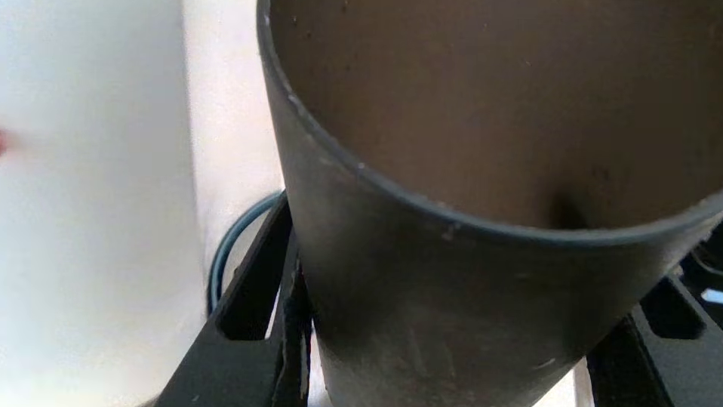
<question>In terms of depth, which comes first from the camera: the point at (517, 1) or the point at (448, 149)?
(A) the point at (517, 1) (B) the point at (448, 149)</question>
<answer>(A)</answer>
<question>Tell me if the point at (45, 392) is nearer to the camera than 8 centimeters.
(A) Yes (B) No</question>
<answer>(B)</answer>
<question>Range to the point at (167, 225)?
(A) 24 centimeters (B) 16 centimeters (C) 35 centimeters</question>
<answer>(B)</answer>
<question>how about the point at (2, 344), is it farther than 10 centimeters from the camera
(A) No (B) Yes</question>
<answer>(B)</answer>
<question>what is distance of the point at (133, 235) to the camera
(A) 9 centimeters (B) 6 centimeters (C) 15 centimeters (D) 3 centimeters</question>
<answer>(C)</answer>
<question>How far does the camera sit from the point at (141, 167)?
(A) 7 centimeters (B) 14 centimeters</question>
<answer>(B)</answer>
